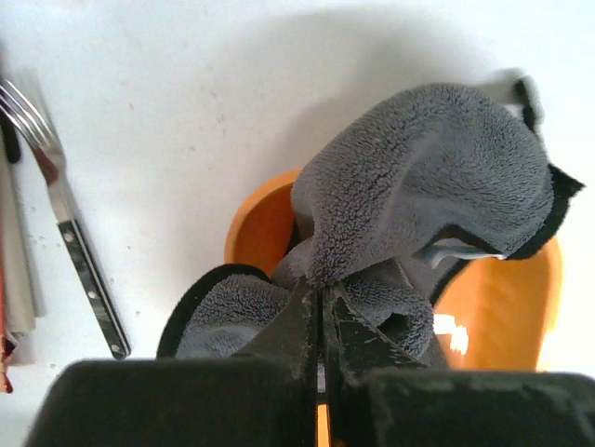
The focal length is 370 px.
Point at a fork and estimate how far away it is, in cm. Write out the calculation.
Position in the image: (35, 128)
Edge pixels: (10, 82), (113, 305)
Span in pixels = √((113 − 10)² + (305 − 82)²) = 246 px
True span ≈ 18.2 cm
Distance = focal length × true span / span in pixels = 370 × 18.2 / 246 = 27.4 cm
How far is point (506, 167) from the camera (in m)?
0.143
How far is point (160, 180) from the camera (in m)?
0.262
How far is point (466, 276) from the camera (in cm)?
23.2
